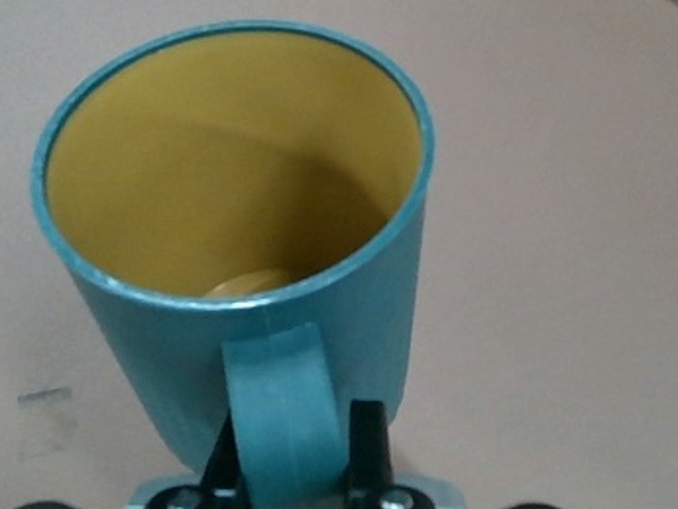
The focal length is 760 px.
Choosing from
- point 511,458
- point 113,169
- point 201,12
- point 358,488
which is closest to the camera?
point 358,488

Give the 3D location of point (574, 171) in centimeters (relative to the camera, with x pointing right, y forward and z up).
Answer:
(10.7, 34.0, 3.7)

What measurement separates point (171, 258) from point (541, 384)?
15.4 centimetres

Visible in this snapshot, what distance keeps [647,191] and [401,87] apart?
0.690 ft

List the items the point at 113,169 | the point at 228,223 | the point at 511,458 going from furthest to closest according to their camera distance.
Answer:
the point at 511,458, the point at 228,223, the point at 113,169

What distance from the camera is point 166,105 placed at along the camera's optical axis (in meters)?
0.186

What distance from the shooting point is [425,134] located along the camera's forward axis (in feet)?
0.506

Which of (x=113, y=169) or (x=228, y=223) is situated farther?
(x=228, y=223)

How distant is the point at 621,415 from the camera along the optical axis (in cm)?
28.6

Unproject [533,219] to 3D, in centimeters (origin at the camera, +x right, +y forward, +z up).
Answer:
(8.4, 32.8, 1.6)

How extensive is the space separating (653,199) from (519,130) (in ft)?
0.219

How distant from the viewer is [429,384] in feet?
0.968

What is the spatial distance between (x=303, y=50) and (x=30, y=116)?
23.5cm

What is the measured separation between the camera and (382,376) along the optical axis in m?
0.177

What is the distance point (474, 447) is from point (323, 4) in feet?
0.785

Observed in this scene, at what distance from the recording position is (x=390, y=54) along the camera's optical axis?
0.378 meters

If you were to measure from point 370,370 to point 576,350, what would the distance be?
6.16 inches

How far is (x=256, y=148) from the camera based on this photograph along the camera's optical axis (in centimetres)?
20.2

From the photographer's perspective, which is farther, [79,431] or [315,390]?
[79,431]

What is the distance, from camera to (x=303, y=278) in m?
0.239

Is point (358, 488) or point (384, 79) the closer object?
point (358, 488)

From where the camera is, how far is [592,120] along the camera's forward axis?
13.93 inches

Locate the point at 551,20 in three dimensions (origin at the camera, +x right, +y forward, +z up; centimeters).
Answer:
(11.1, 38.6, 12.2)
